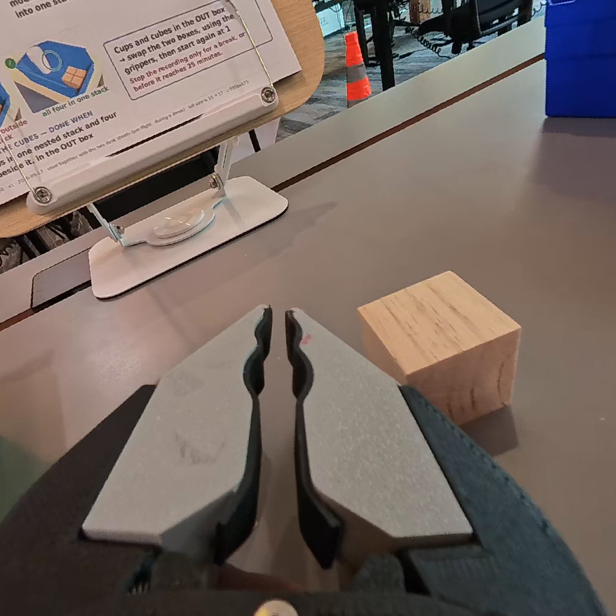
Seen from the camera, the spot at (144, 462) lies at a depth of 7 cm.
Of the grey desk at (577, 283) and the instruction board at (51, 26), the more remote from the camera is the instruction board.
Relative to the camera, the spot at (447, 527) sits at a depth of 6 cm.
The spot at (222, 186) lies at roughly 49 cm from the camera.
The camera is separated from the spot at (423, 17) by 482 cm.
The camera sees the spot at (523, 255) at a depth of 28 cm.
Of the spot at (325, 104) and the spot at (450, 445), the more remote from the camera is the spot at (325, 104).
